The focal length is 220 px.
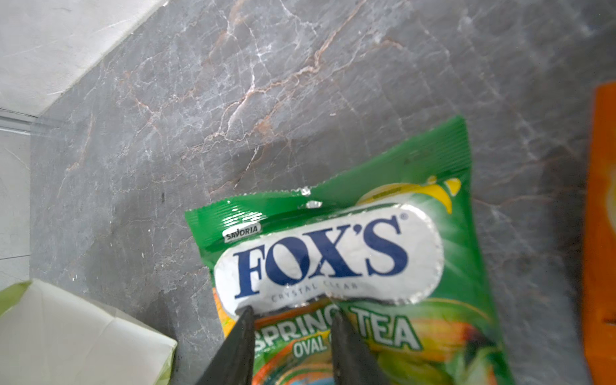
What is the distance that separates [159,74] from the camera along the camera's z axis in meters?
0.205

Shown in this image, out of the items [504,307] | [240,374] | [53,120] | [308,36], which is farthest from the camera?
[53,120]

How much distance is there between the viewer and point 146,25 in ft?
0.714

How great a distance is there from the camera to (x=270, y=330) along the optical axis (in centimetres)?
8.8

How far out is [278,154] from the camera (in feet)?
0.461

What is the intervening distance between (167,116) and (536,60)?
0.242m

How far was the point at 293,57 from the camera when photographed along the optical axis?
137 mm

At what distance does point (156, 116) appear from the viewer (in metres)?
0.206

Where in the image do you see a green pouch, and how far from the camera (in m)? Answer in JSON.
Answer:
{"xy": [333, 256], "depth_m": 0.081}

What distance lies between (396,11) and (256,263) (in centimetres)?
12.8

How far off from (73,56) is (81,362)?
0.369 metres

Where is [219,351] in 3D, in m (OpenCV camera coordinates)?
(-0.027, 0.046, 0.067)

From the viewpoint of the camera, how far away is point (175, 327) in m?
0.188

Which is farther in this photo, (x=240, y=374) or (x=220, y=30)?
(x=220, y=30)

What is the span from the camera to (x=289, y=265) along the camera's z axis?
8.6cm

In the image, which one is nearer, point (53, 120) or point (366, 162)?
point (366, 162)

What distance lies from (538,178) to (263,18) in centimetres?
16.6

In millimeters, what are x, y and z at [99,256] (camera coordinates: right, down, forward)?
(-259, 74, 261)
